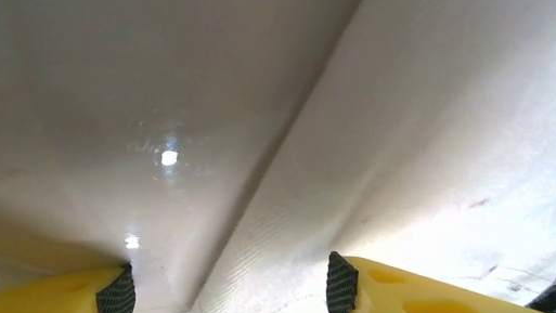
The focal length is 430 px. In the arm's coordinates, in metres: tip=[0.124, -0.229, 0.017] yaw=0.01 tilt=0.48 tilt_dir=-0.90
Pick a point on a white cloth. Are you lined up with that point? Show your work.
White cloth: pixel (421, 159)
Where the gripper would land: (220, 255)
Offset right in the image ~ 0.046 m
Offset up in the image ~ 0.017 m
Image right, in the arm's axes = (cos(yaw), sin(yaw)) = (cos(0.01), sin(0.01)) = (1.000, 0.010)
Image up, in the arm's axes = (-sin(yaw), cos(yaw)) = (-0.010, 1.000)
Move = offset right * image right + offset up * image up = 0.046 * (1.000, 0.010) + 0.017 * (-0.010, 1.000) = (0.046, 0.017) m
Target = tip + move = (0.124, -0.229) + (0.046, 0.017) = (0.170, -0.212) m
Distance to move = sqrt(0.046**2 + 0.017**2) = 0.049 m
Lined up (within 0.02 m)? 0.049 >= 0.02, so no
